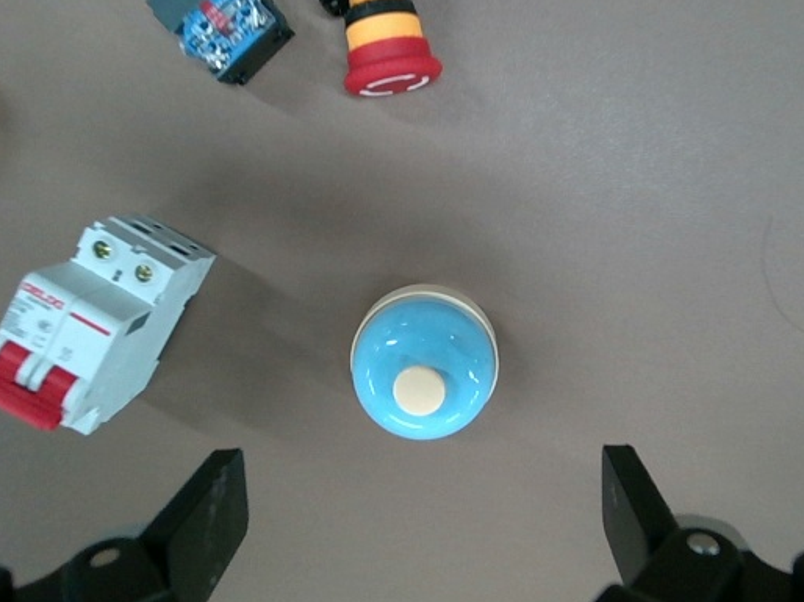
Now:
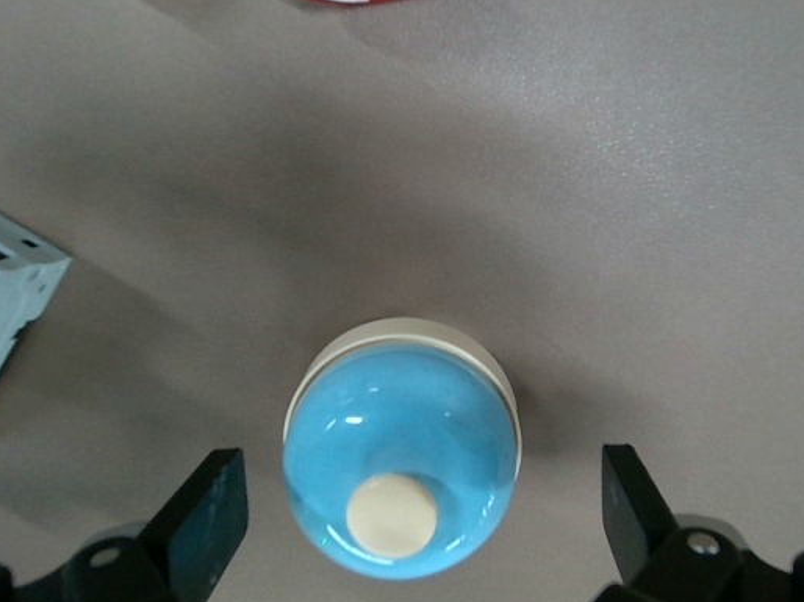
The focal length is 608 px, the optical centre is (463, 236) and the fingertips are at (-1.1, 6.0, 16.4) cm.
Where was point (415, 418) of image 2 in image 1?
[431, 338]
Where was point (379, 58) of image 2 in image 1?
[400, 125]
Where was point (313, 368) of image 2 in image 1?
[367, 316]
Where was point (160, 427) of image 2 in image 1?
[271, 361]
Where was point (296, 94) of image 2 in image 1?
[351, 149]
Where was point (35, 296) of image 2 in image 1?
[196, 279]
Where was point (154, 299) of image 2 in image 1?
[266, 279]
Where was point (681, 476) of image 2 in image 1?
[606, 384]
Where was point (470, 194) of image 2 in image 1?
[458, 205]
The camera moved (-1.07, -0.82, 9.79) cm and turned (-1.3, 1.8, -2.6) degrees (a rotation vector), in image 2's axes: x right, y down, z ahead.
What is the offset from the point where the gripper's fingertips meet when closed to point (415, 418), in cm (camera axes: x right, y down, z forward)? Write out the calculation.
Same point in image 1: (431, 338)
Lens distortion: small
Without the rotation = (431, 338) rotated by (1.3, -1.8, 2.6) degrees = (408, 322)
Shift in y = 322 - 418 = -96 px
Pixels from centre = 322 - 236 = 86 px
Depth = (focal length × move down - pixels from centre × move ahead) / shift = (608 × (-0.82) - 86 × 9.79) / (-96) = (-498.56 - 841.94) / (-96) = -1340.5 / (-96) = 14.0 cm
Right of the camera = (x - centre x) × depth / focal length = (415 - 463) × 14.0 / 608 = -1.1 cm
Down from the camera = (y - centre y) × depth / focal length = (418 - 236) × 14.0 / 608 = 4.2 cm
Offset = (right, down, depth) - fingertips = (-1.1, 4.2, 14.0) - (-1.1, 6.0, 16.4) = (0.0, -1.8, -2.4) cm
If I closed now, would that point be between the fingertips? no
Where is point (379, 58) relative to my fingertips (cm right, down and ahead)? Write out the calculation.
Same point in image 1: (400, 125)
Lens distortion: small
Without the rotation = (400, 125) rotated by (1.3, -1.8, 2.6) degrees = (386, 107)
Shift in y = 107 - 58 = 49 px
Pixels from centre = 107 - 236 = -129 px
Depth = (focal length × move down - pixels from centre × move ahead) / shift = (608 × (-0.82) - (-129) × 9.79) / 49 = (-498.56 - (-1262.91)) / 49 = 764.35 / 49 = 15.6 cm
Right of the camera = (x - centre x) × depth / focal length = (379 - 463) × 15.6 / 608 = -2.2 cm
Down from the camera = (y - centre y) × depth / focal length = (58 - 236) × 15.6 / 608 = -4.6 cm
Offset = (right, down, depth) - fingertips = (-2.2, -4.6, 15.6) - (-1.1, 6.0, 16.4) = (-1.1, -10.6, -0.8) cm
If I closed now, would that point be between the fingertips? no
